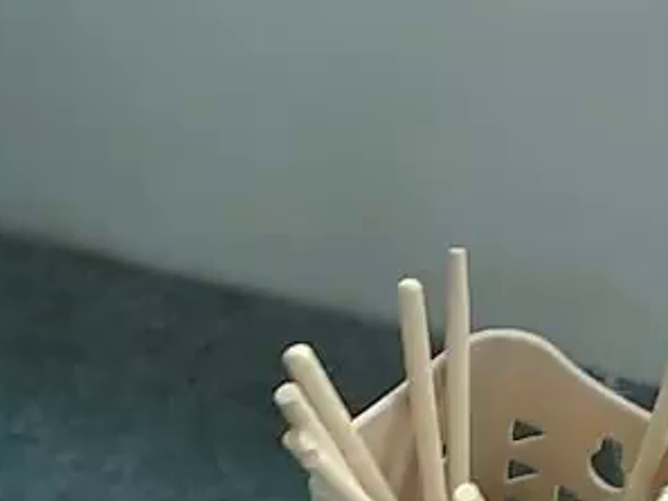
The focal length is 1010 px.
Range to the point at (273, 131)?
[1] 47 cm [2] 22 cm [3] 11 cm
[1]

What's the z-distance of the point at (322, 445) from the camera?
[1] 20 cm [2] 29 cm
[1]

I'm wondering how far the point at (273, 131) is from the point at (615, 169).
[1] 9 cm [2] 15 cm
[2]

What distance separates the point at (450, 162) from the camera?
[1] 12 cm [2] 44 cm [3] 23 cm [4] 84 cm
[2]

